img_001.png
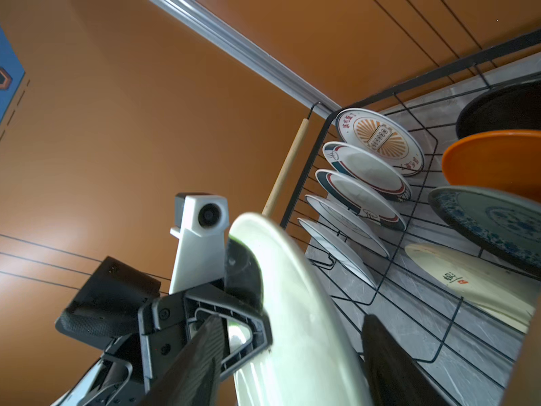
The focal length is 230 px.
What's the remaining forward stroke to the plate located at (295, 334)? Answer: The approach depth from the fingertips to the plate located at (295, 334) is about 0.012m.
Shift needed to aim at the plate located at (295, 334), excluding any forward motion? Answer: To center the plate located at (295, 334) on the tool axis, the gripper moves 0.001m to the right and 0.022m down.
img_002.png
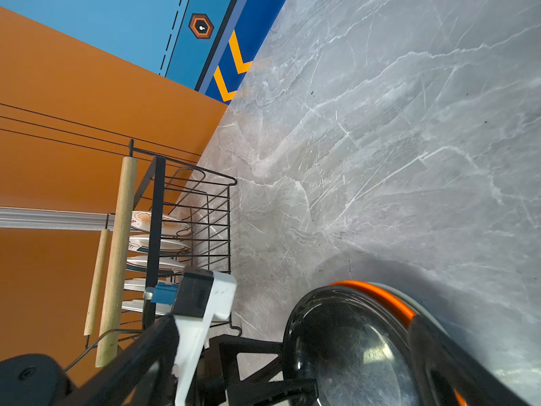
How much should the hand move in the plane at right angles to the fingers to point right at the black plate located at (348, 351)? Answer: The in-plane displacement between the gripper axis and the black plate located at (348, 351) amounts to 0.048m to the right and 0.120m down.
